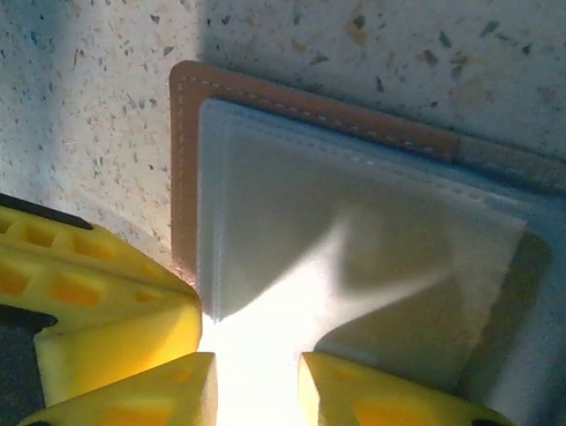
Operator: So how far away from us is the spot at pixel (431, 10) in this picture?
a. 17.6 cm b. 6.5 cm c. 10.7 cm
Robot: b.
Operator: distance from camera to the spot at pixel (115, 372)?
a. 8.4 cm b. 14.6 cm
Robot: a.
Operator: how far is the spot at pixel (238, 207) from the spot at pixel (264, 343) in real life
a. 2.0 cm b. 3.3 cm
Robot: b.
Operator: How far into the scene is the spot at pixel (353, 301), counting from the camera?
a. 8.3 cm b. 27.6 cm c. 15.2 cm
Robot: a.
